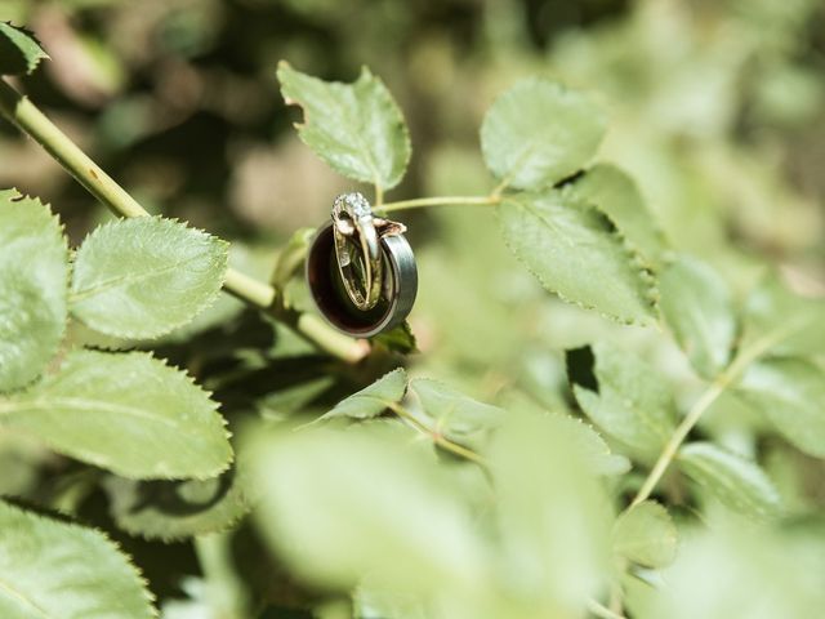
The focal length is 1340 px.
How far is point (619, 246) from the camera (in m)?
0.276
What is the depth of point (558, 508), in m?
0.190
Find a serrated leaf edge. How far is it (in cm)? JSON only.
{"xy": [170, 325], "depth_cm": 24.7}
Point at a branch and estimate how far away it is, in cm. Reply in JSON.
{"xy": [438, 203], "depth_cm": 29.0}
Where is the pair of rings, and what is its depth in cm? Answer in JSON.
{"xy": [361, 270], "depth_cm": 26.5}
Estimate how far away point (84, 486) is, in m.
0.323
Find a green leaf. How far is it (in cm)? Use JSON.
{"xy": [364, 510], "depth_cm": 18.5}
